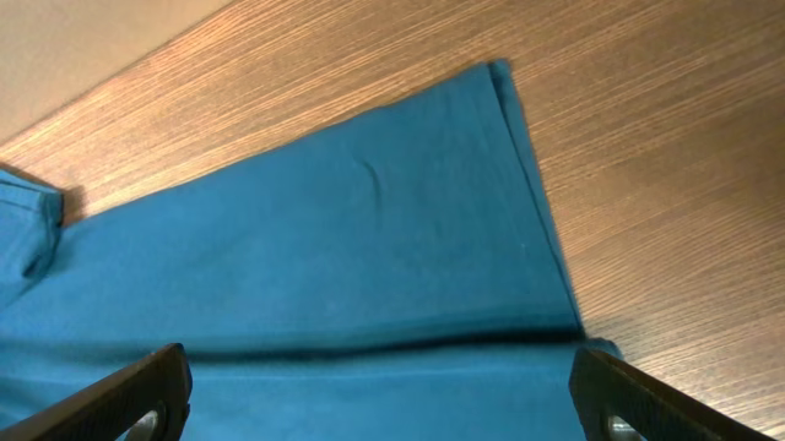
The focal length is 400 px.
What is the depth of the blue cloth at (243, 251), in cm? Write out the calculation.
Real size ≈ 49.3 cm
Opposite edges: (33, 251), (558, 251)
Apparent size = 558 - 33 = 525 px
Distance = focal length · real size / apparent size = 400 · 49.3 / 525 = 37.6 cm
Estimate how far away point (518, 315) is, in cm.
32.0
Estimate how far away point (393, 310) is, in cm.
33.6
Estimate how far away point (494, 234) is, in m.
0.325
